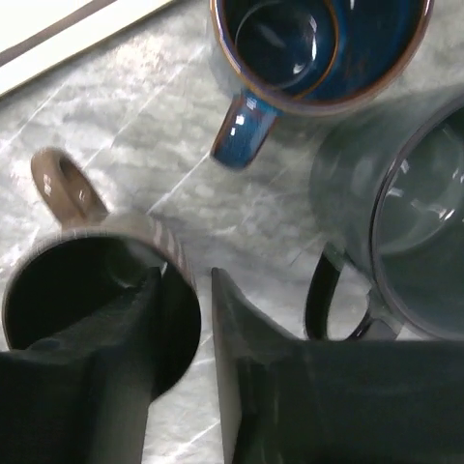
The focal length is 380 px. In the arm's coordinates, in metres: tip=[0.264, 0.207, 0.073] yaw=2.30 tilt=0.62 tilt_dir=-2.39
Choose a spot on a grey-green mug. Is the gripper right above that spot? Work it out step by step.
Grey-green mug: pixel (443, 221)
Spot straight below the gripper: (192, 234)
Gap right in the picture ≈ 0.133 m
Gap up in the picture ≈ 0.009 m
Picture right, in the arm's axes = (cos(yaw), sin(yaw)) = (cos(2.30), sin(2.30)) = (-0.666, 0.746)
Picture up, in the arm's axes = (-sin(yaw), cos(yaw)) = (-0.746, -0.666)
Move = gap right × picture right + gap up × picture up = 0.133 × (-0.666, 0.746) + 0.009 × (-0.746, -0.666) = (-0.095, 0.093) m
Goal = tip + move = (0.264, 0.207) + (-0.095, 0.093) = (0.169, 0.300) m
Distance to move = √((-0.095)² + 0.093²) = 0.133 m
Lined up (within 0.02 m)? 0.133 ≥ 0.02, so no
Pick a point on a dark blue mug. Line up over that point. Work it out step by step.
Dark blue mug: pixel (317, 48)
Spot straight below the gripper: (192, 234)
Gap right in the picture ≈ 0.059 m
Gap up in the picture ≈ 0.093 m
Picture right, in the arm's axes = (cos(yaw), sin(yaw)) = (cos(2.30), sin(2.30)) = (-0.666, 0.746)
Picture up, in the arm's axes = (-sin(yaw), cos(yaw)) = (-0.746, -0.666)
Move = gap right × picture right + gap up × picture up = 0.059 × (-0.666, 0.746) + 0.093 × (-0.746, -0.666) = (-0.109, -0.018) m
Goal = tip + move = (0.264, 0.207) + (-0.109, -0.018) = (0.155, 0.189) m
Distance to move = √((-0.109)² + (-0.018)²) = 0.110 m
Lined up before the move (within 0.02 m)? 0.110 ≥ 0.02, so no
